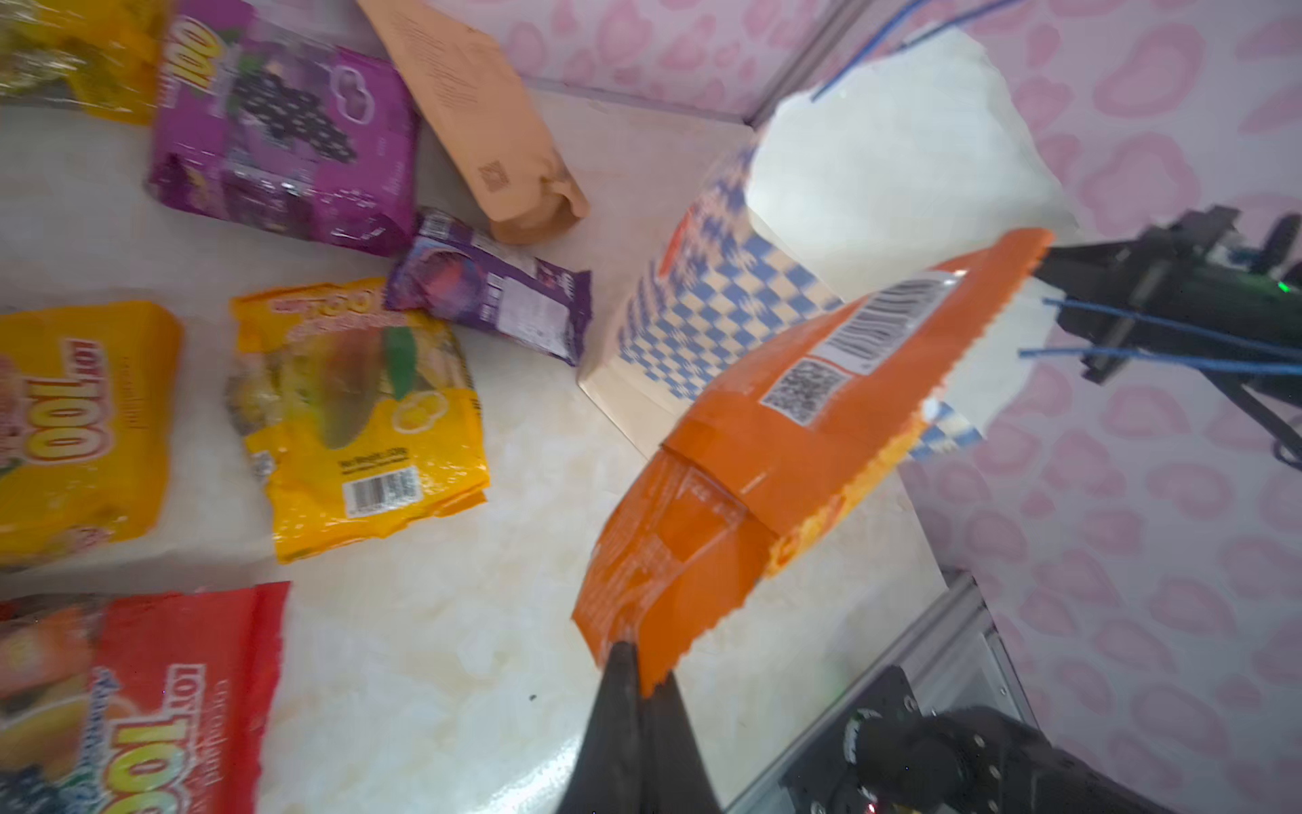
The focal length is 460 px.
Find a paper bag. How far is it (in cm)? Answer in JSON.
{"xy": [468, 89], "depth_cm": 41.5}
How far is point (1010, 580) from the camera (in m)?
0.613
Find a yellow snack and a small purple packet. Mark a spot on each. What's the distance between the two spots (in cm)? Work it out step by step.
Yellow snack: pixel (350, 397), depth ≈ 30.2 cm
Small purple packet: pixel (485, 286), depth ≈ 36.8 cm
Difference in the image plane ≈ 10.9 cm
Depth difference = 36.8 − 30.2 = 6.6 cm
Distance = √(difference in the image plane² + depth difference²) = √(10.9² + 6.6²) = 12.7 cm
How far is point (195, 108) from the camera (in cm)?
29.2
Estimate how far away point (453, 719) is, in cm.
31.3
